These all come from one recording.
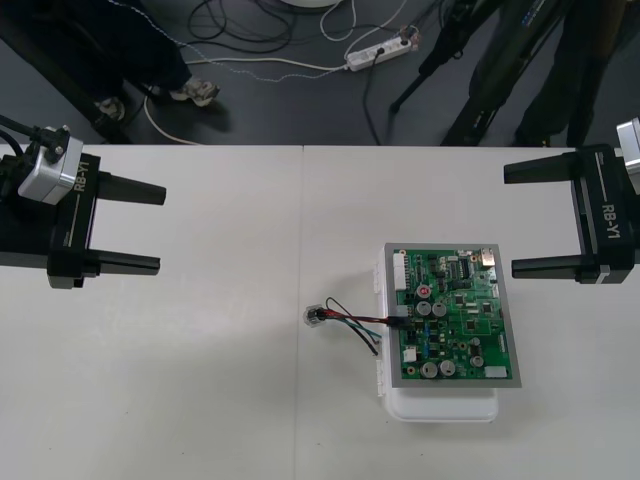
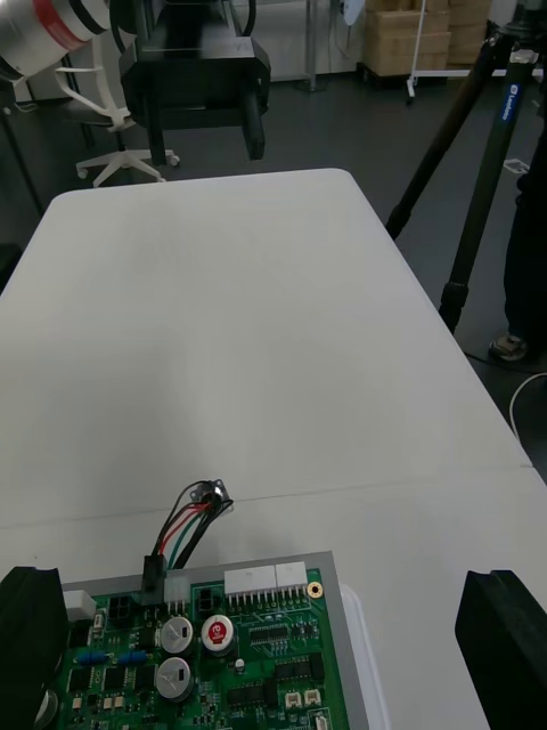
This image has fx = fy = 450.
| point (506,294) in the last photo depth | 1.586 m |
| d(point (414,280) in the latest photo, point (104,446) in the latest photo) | 0.559 m |
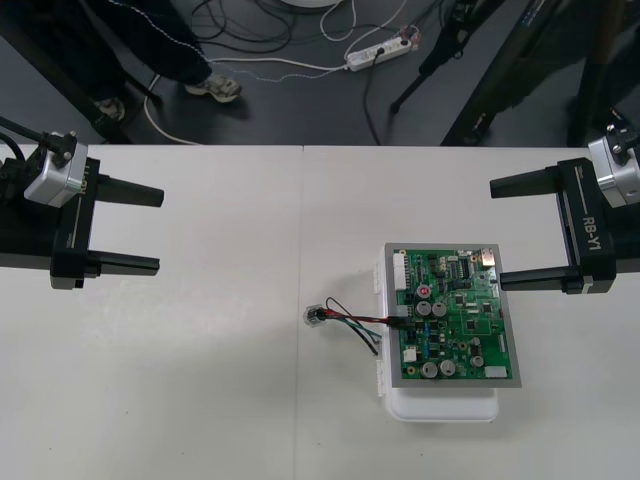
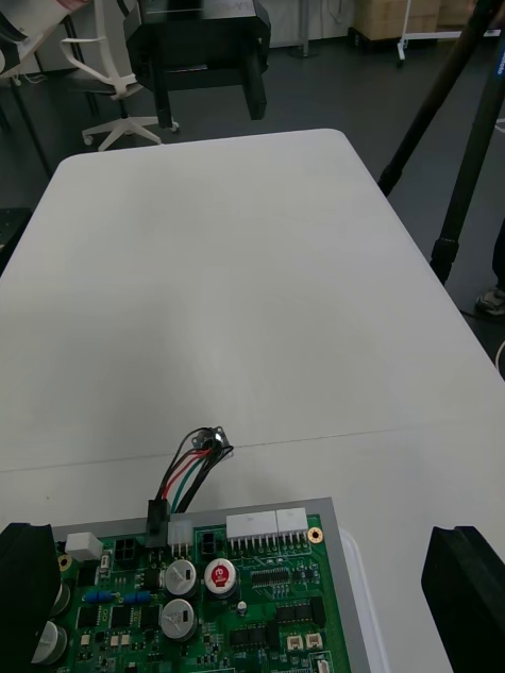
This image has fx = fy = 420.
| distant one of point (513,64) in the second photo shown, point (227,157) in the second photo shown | point (227,157) in the second photo shown |
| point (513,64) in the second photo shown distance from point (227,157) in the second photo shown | 2.750 m |
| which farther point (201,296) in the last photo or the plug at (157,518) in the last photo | point (201,296) in the last photo |
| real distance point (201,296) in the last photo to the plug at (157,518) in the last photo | 0.424 m |
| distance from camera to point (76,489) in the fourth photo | 0.429 m |
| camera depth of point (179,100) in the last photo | 3.611 m |
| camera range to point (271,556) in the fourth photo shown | 0.256 m |
